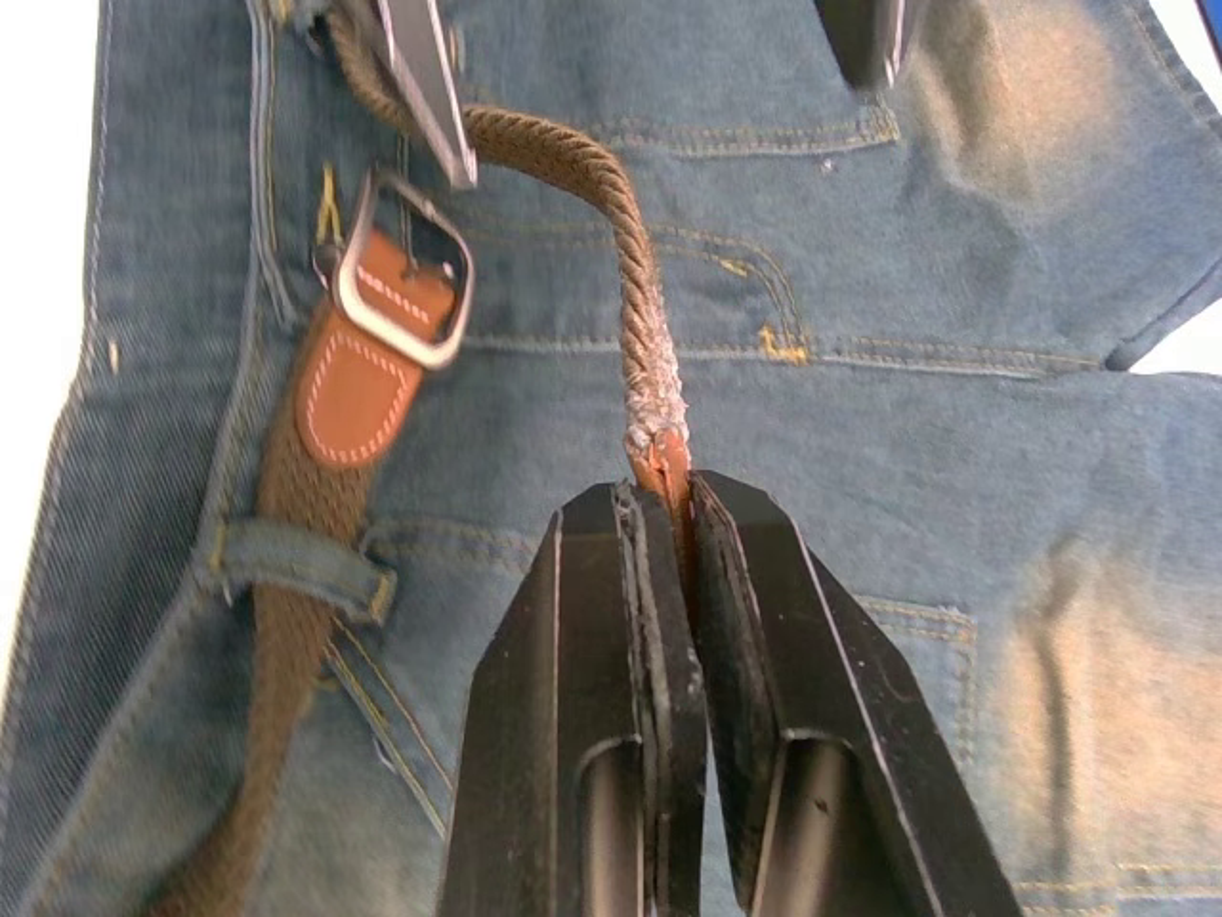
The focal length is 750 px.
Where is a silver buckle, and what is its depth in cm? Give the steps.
Pixel: (422, 352)
Endpoints: (344, 248), (473, 289)
Size in the image = sqrt((473 - 344)^2 + (289 - 248)^2) = 135 px
True size ≈ 3.6 cm
Depth = focal length * true size / size in the image = 750 * 3.6 / 135 = 20.0 cm
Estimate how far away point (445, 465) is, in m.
0.205
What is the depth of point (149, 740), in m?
0.168
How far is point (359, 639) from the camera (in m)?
0.187
